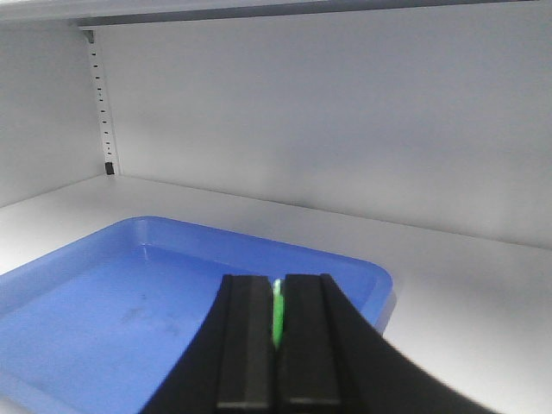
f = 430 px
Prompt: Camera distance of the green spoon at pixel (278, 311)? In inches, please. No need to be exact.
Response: 4 in

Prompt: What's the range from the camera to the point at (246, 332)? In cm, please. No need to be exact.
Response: 9 cm

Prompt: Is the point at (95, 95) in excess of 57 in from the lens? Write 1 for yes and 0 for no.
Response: 0

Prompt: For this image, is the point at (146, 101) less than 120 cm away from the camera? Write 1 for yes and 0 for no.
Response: 1

